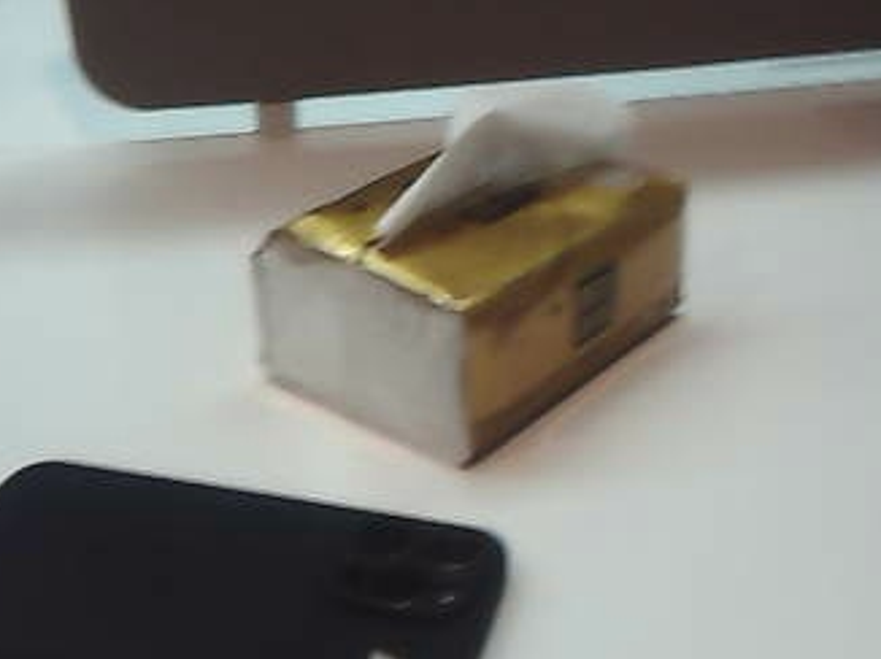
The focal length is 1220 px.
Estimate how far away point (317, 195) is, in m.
0.61
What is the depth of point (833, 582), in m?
0.35
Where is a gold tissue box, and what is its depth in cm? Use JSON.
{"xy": [441, 336], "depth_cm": 38.4}
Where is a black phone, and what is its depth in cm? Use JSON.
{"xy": [166, 592], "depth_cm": 33.6}
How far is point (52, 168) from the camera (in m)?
0.65
